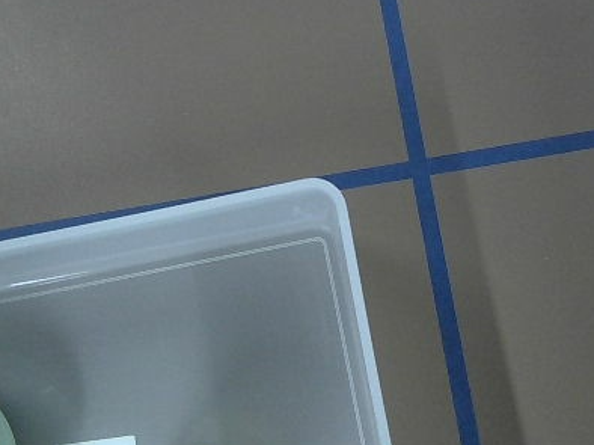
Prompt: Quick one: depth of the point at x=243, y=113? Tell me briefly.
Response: The point at x=243, y=113 has a depth from the camera of 16.0 inches.

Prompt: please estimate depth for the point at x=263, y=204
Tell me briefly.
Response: From the lens, the point at x=263, y=204 is about 12.3 inches away.

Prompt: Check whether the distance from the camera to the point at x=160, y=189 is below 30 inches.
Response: yes

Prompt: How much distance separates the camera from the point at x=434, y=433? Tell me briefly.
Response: In this image, the depth of the point at x=434, y=433 is roughly 14.9 inches.

